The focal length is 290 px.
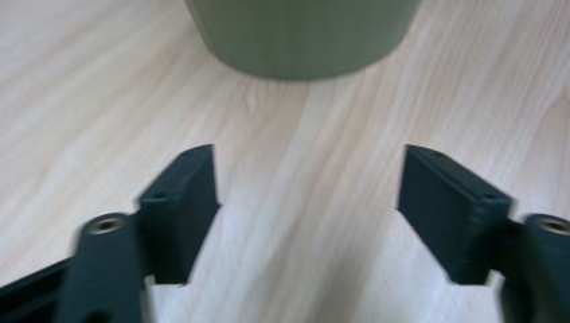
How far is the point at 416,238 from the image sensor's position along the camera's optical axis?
0.132 m

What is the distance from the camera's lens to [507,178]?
14.3 cm

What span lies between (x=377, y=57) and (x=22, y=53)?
0.269 meters

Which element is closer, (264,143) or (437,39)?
(264,143)

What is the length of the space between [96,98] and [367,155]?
0.180 m

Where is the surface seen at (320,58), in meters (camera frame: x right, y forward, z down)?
(0.022, 0.172, -0.061)

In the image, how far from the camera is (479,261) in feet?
0.239

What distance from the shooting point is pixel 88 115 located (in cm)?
18.8

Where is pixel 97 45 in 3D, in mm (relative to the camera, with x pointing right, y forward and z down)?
(-146, 226, -91)

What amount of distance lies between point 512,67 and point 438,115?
65mm

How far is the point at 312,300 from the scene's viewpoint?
0.122 m

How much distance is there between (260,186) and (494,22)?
0.203 meters

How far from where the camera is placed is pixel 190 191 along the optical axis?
7.9 cm

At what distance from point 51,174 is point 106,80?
75 mm

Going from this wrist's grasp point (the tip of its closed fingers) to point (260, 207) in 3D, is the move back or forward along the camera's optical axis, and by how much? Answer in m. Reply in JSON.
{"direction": "forward", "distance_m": 0.033}

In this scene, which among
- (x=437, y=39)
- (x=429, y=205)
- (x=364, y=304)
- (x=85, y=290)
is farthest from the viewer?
(x=437, y=39)

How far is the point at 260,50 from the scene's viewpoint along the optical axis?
0.172 meters

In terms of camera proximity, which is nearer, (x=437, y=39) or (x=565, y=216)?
(x=565, y=216)

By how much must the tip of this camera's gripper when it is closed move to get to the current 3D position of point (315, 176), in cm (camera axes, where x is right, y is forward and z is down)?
(0.6, 4.0, 0.2)

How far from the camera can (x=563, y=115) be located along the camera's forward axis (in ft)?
0.523

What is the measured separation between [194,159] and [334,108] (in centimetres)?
10.7

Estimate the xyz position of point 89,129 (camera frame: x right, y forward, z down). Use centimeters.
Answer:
(-12.2, 18.1, -1.9)

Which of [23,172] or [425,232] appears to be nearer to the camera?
[425,232]

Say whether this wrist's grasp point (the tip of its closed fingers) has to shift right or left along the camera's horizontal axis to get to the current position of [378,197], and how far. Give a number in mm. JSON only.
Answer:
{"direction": "right", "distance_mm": 36}

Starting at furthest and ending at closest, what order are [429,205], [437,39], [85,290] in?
[437,39], [429,205], [85,290]

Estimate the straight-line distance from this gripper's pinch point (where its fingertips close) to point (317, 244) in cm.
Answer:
3.9

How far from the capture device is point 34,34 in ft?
0.788
